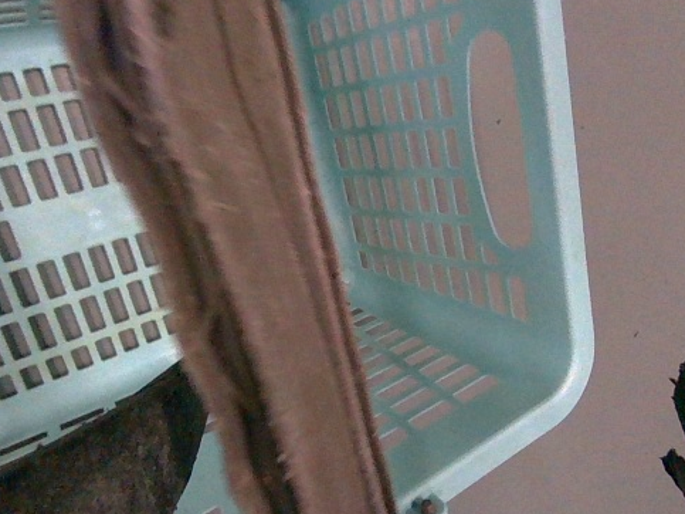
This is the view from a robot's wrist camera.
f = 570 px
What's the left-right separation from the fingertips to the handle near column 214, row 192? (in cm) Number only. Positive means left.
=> 2.8
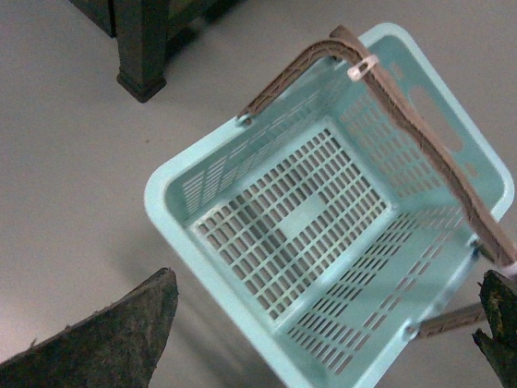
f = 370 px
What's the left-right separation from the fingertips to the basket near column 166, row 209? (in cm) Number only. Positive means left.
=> 11.4
